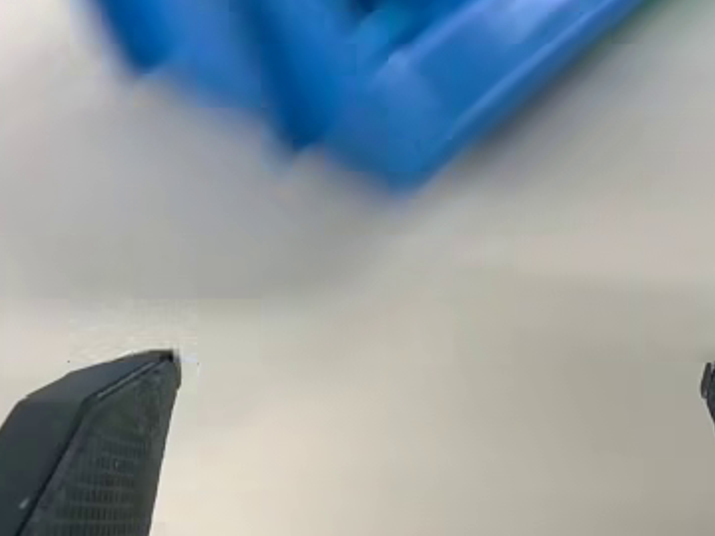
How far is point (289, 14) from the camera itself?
0.640 ft

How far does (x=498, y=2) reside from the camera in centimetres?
20.0

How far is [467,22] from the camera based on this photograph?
19.6 cm

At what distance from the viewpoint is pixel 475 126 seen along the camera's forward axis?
19.8cm

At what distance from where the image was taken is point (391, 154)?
198 millimetres

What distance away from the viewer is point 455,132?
193 millimetres

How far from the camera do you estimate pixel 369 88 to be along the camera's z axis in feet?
0.62

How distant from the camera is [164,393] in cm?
9.8

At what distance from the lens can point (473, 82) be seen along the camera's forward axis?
196 millimetres

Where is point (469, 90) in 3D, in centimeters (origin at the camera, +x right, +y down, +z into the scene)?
(2.7, -4.3, 19.5)
